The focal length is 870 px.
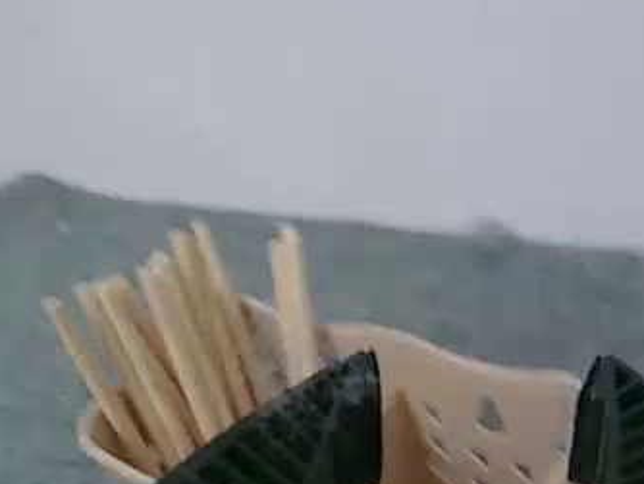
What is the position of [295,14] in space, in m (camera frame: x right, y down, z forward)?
(-0.018, -0.158, 0.605)

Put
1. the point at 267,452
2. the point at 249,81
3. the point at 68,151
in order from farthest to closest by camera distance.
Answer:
the point at 68,151
the point at 249,81
the point at 267,452

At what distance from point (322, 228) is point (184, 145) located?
141mm

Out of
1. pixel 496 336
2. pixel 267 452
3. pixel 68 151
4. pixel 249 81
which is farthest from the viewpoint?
pixel 68 151

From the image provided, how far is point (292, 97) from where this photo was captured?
64.9 cm

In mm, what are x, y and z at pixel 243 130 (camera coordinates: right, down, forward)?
(-61, -88, 692)

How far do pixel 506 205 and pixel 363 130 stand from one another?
0.117 m

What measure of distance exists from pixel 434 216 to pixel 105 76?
292 millimetres

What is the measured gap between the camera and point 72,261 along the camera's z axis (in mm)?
745

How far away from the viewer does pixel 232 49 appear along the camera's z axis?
0.650 m

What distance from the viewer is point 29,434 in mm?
589

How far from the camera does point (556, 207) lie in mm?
597

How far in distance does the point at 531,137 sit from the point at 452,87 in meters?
0.063

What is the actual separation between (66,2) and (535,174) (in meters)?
0.386

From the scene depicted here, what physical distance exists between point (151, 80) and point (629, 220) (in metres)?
0.383

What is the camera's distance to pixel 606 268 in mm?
558

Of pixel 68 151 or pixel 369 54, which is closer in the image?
pixel 369 54

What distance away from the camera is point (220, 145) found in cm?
71.3

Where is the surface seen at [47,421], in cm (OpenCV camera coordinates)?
(-17.5, 11.4, 59.5)

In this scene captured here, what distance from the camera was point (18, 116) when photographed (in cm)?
80.1

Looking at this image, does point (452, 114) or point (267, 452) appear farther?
point (452, 114)

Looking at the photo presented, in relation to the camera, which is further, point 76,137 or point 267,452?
point 76,137

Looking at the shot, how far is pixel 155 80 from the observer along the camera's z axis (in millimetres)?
704
